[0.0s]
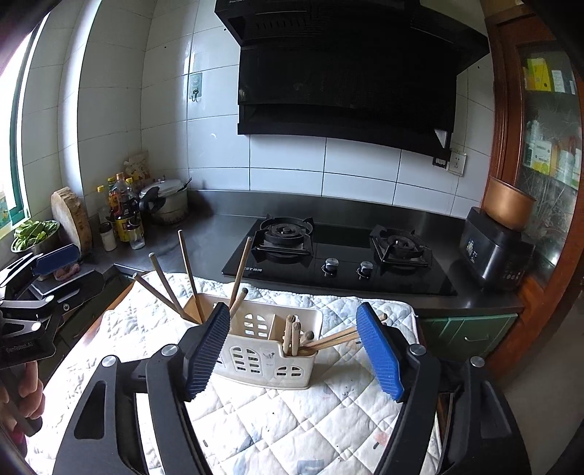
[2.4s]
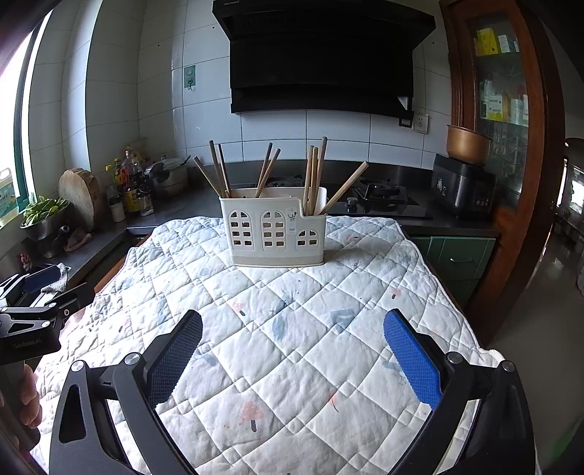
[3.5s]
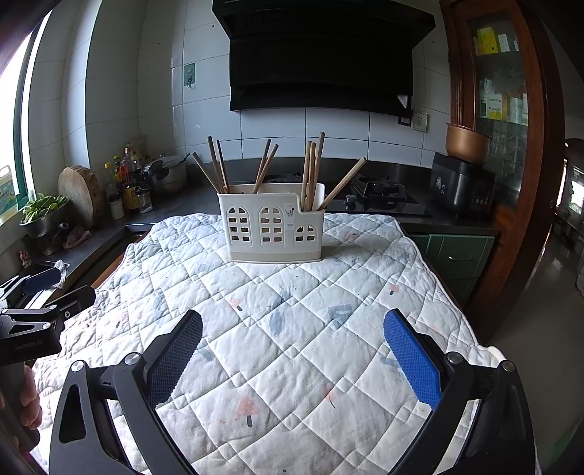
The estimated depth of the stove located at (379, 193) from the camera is 870 millimetres.
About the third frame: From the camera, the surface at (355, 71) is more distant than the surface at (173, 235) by 204 millimetres.
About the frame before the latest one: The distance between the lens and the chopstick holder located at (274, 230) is 411 millimetres.
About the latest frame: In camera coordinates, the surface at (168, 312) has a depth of 325 millimetres.
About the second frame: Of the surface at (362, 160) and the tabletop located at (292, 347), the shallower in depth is the tabletop located at (292, 347).
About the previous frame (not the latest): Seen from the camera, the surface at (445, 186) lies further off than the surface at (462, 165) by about 112 millimetres.
